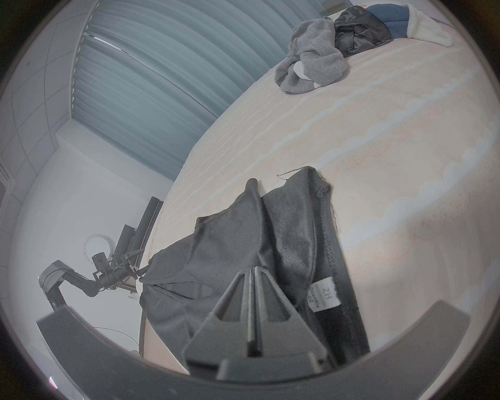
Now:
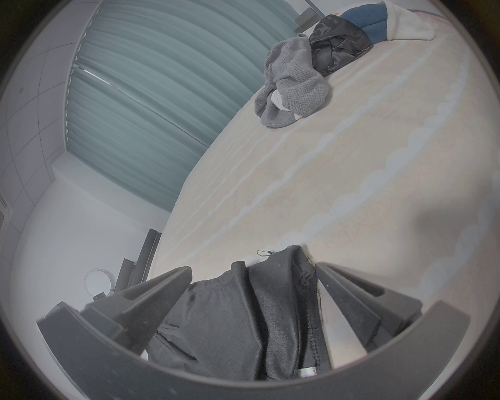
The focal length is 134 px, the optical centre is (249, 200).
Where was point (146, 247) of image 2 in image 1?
[147, 214]
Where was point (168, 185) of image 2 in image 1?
[173, 153]
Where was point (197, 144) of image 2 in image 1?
[206, 114]
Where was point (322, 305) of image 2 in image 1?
[335, 216]
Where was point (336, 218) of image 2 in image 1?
[346, 152]
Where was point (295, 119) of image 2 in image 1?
[314, 88]
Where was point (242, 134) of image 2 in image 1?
[258, 101]
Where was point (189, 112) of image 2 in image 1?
[202, 81]
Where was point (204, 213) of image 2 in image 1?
[216, 169]
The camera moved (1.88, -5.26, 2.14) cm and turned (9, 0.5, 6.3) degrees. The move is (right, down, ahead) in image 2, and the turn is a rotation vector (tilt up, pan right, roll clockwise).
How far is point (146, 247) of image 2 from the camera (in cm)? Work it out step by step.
Match in image 1: (147, 214)
Lens distortion: too large to triangulate
Depth by eye ≈ 177.8 cm
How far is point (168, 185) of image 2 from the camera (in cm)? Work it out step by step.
Match in image 1: (173, 153)
Lens distortion: too large to triangulate
Depth by eye ≈ 194.4 cm
